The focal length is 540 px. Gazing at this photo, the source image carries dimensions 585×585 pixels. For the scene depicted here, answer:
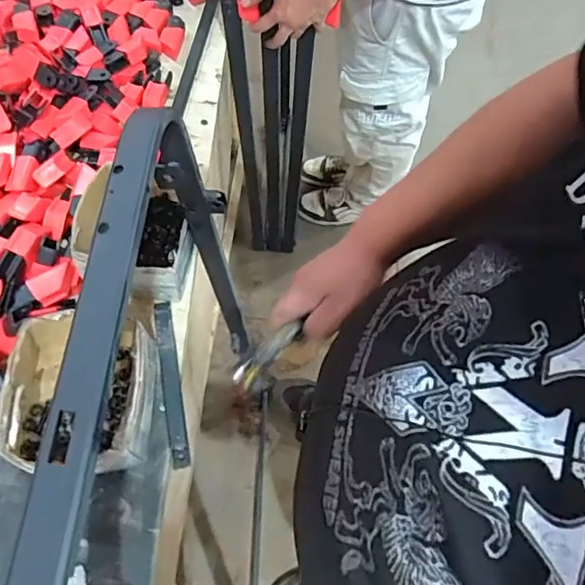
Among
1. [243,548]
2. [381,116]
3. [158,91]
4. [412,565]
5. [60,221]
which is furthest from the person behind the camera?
[243,548]

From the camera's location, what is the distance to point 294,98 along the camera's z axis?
3.681ft

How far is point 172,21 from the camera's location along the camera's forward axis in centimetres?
91.4

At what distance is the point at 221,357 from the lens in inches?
56.69

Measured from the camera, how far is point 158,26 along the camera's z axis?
2.985 ft

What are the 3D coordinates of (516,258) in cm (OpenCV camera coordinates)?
(11.3, -2.0, 29.2)

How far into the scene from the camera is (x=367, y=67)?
100.1cm

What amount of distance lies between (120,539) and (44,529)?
314 mm

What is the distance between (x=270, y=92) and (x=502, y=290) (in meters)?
0.921

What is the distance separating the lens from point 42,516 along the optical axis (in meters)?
0.301

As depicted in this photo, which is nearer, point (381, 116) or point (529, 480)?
point (529, 480)

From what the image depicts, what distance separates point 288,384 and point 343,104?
0.671m

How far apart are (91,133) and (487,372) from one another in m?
0.685

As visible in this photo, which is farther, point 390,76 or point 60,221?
point 390,76

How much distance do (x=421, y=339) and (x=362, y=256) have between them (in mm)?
199

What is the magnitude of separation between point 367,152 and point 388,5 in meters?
0.444

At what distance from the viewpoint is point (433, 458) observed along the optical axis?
284 millimetres

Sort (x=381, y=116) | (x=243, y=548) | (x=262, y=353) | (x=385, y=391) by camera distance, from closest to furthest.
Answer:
(x=385, y=391), (x=262, y=353), (x=381, y=116), (x=243, y=548)

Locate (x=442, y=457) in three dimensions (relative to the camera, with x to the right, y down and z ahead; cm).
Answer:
(6.8, 7.3, 28.3)

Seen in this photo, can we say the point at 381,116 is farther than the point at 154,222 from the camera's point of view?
Yes

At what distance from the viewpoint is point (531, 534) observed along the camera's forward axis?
24.9 centimetres

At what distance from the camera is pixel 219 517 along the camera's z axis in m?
1.314

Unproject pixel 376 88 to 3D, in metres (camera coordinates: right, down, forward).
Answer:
(0.166, -0.406, 1.041)
